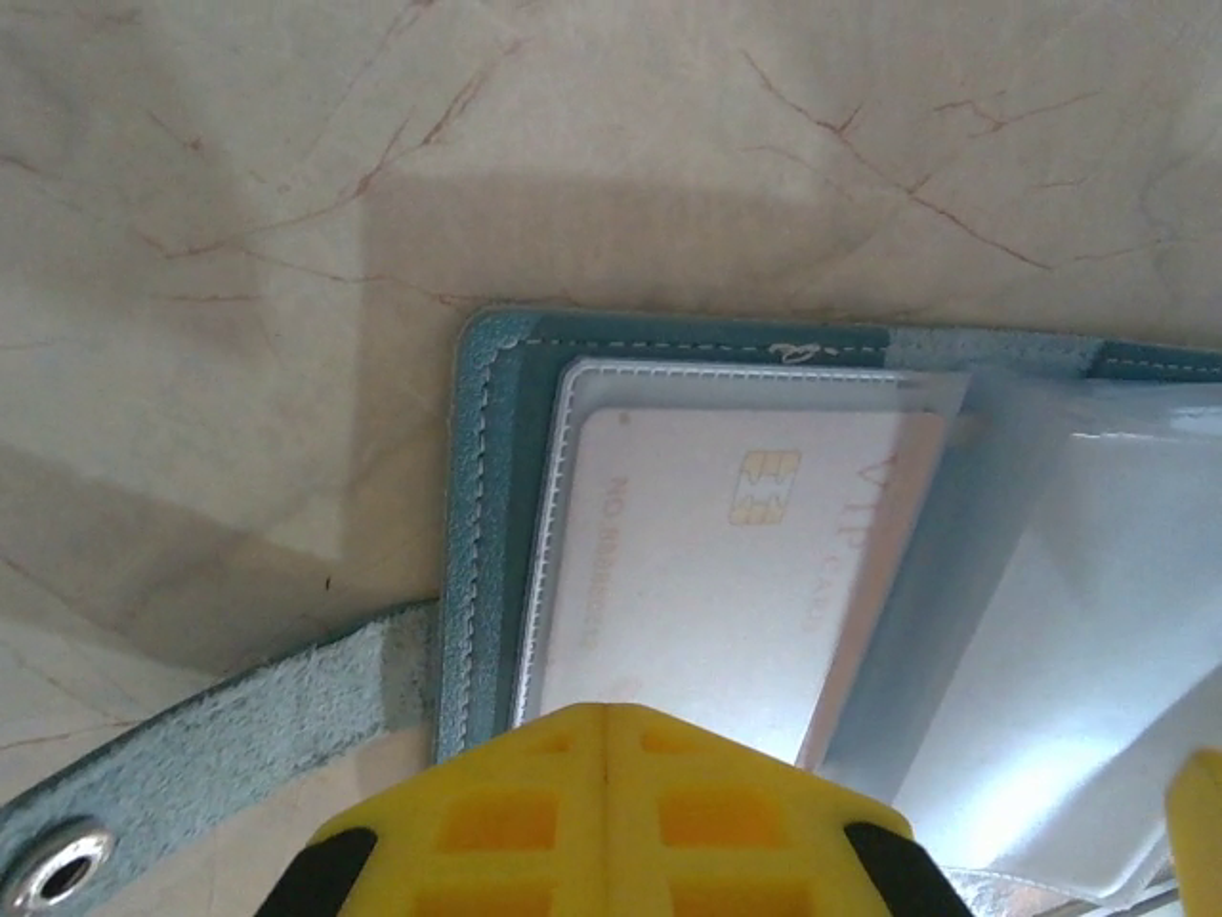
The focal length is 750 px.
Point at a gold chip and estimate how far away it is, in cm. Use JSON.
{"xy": [764, 488], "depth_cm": 10.1}
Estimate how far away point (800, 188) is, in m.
0.092
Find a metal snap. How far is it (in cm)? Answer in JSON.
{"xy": [58, 877], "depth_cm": 9.2}
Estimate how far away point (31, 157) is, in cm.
6.6
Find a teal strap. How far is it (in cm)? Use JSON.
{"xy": [212, 734], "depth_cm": 9.6}
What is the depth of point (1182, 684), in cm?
11.7
